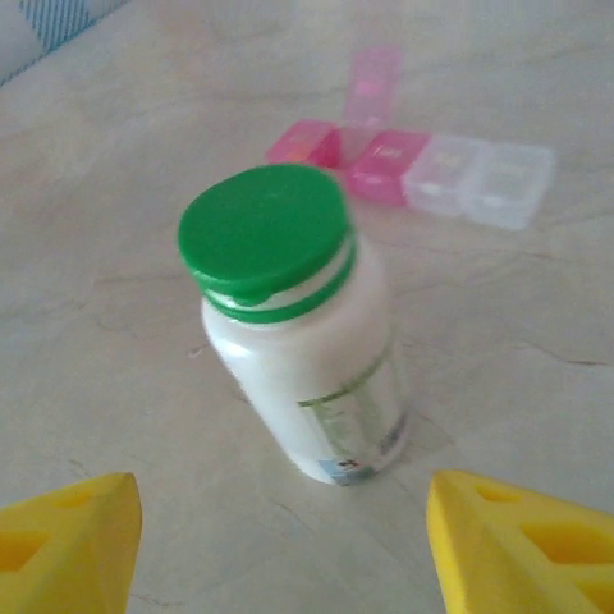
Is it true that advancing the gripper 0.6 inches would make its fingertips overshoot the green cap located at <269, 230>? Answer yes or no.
No.
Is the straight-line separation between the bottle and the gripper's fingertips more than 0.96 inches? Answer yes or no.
Yes.
